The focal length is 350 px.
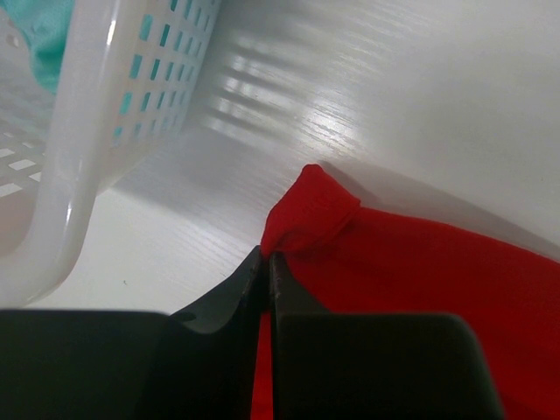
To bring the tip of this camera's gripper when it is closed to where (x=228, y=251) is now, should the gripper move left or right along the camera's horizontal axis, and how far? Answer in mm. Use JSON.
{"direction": "left", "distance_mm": 22}

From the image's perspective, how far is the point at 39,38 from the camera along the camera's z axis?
153mm

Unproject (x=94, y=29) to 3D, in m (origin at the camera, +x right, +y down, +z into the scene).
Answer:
(-0.035, -0.035, 0.065)

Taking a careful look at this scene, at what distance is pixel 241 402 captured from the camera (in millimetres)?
73

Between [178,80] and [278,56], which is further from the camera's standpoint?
[278,56]

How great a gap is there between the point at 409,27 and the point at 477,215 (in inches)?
3.36

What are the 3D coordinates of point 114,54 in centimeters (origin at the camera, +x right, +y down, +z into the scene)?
(-3.2, -3.1, 6.6)

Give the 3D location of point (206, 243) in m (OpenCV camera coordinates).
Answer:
(-0.041, 0.017, 0.191)

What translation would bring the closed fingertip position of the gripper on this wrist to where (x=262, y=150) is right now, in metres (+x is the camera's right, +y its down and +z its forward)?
(-0.003, -0.048, 0.020)

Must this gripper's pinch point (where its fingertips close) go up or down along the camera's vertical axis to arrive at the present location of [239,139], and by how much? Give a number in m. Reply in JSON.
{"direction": "up", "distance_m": 0.053}

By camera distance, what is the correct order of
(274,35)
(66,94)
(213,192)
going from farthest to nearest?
1. (213,192)
2. (274,35)
3. (66,94)

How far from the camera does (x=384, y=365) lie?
31mm

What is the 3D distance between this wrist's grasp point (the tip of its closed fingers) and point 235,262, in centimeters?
4.4

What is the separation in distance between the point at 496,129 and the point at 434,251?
57 millimetres

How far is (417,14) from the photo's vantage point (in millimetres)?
139

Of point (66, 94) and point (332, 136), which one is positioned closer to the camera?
point (66, 94)

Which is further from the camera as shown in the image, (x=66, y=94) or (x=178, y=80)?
(x=178, y=80)

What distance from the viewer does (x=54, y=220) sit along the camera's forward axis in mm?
77

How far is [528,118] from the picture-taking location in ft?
0.449

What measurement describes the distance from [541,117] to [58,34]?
0.684 ft

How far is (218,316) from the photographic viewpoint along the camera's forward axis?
0.075 meters

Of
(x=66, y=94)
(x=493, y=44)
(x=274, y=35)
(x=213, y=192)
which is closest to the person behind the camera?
(x=66, y=94)

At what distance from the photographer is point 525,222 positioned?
0.479ft

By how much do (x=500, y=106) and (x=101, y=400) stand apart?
0.163 m

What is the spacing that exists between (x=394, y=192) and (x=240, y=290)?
0.094 m

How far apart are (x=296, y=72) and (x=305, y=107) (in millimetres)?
16

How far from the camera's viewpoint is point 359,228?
0.510 feet
